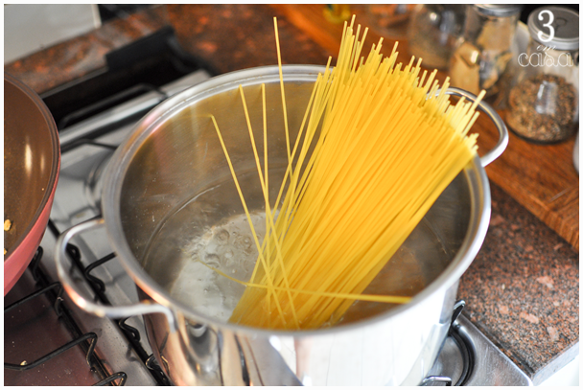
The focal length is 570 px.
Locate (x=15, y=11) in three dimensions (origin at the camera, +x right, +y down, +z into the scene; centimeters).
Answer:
(-42, -28, 87)

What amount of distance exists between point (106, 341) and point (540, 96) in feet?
2.08

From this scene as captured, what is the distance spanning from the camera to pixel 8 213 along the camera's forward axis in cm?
71

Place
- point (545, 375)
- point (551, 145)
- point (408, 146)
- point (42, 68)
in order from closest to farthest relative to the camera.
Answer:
1. point (408, 146)
2. point (545, 375)
3. point (551, 145)
4. point (42, 68)

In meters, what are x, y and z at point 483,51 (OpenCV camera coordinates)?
(0.28, -0.21, 0.82)

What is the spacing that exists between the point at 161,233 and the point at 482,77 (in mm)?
516

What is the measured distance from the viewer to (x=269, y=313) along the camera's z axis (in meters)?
0.55

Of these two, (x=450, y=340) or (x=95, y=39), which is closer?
(x=450, y=340)

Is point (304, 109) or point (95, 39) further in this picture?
point (95, 39)

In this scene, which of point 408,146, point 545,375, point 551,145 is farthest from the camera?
point 551,145

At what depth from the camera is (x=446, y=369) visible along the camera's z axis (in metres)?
0.63

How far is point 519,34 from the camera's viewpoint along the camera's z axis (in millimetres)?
842

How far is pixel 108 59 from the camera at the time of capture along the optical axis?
96cm

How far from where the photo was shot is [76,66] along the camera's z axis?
3.20 feet

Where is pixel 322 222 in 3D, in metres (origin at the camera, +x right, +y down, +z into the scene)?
(0.03, 0.03, 0.54)

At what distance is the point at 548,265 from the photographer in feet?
2.38

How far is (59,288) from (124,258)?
0.88 ft

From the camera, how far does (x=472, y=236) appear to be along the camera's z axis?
1.52 feet

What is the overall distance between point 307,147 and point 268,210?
0.08 m

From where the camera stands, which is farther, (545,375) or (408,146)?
(545,375)

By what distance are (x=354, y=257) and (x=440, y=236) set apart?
0.45ft

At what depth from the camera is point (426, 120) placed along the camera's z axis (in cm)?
54

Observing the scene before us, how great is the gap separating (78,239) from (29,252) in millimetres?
164
